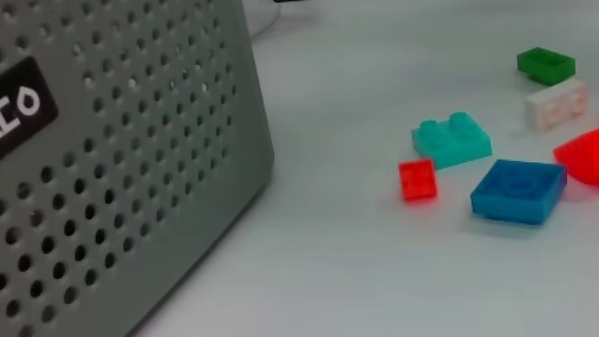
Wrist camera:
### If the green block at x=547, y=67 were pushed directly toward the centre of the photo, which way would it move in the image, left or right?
left

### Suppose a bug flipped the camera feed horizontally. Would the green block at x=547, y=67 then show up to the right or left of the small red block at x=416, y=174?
left

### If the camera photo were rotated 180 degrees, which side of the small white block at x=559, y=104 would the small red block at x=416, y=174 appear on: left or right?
right

